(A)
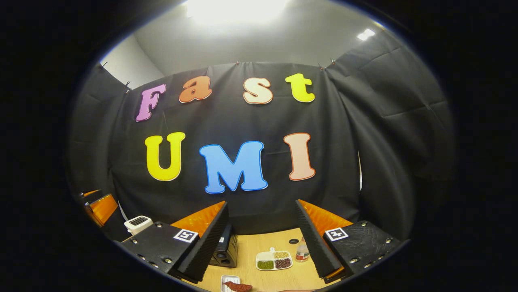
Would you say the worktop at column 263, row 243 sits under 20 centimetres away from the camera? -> no
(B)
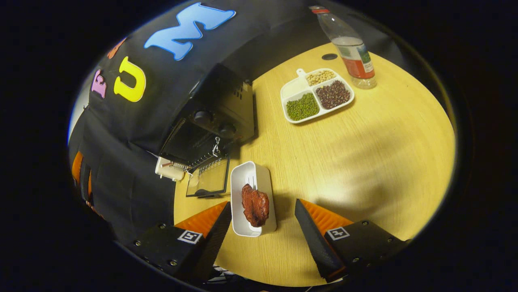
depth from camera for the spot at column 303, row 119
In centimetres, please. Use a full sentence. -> Seen from the camera, the spot at column 303, row 119 lies at a depth of 22.6 centimetres.
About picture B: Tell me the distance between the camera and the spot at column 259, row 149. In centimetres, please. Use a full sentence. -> The spot at column 259, row 149 has a depth from the camera of 30.0 centimetres.
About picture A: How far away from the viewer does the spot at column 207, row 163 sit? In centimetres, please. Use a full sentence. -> The spot at column 207, row 163 appears at a camera distance of 62.8 centimetres.
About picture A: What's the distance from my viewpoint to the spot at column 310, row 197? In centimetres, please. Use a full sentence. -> The distance from the camera to the spot at column 310, row 197 is 65.5 centimetres.
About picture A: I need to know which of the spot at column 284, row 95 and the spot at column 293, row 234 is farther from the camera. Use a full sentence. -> Of the spot at column 284, row 95 and the spot at column 293, row 234, the one sitting further away is the spot at column 284, row 95.
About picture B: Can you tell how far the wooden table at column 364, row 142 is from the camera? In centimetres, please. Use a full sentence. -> The z-distance from the camera to the wooden table at column 364, row 142 is 14.9 centimetres.
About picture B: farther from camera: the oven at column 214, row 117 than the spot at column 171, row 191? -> no
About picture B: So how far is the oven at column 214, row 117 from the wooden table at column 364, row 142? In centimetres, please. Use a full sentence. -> The vector from the oven at column 214, row 117 to the wooden table at column 364, row 142 has a length of 27.4 centimetres.
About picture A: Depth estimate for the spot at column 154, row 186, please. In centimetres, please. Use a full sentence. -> The spot at column 154, row 186 sits 56.9 centimetres from the camera.
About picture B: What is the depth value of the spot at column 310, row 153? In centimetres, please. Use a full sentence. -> The camera sees the spot at column 310, row 153 at a depth of 20.9 centimetres.
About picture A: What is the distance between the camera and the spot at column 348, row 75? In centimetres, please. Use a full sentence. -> The spot at column 348, row 75 is at a depth of 57.0 centimetres.
